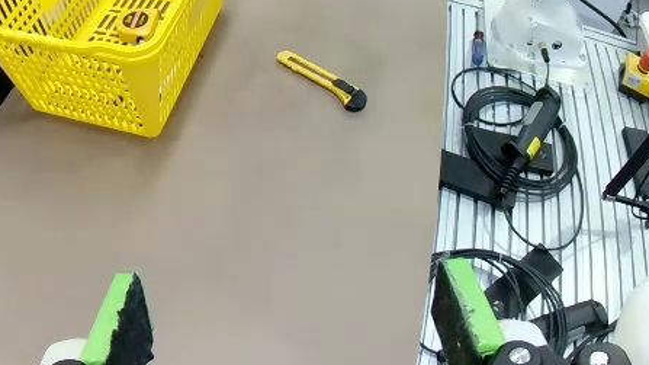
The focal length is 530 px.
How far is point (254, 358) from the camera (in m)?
0.487
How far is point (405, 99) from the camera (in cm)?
70.6
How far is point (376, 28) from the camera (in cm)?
79.8
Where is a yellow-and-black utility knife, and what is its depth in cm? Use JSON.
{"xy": [353, 98], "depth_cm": 68.9}
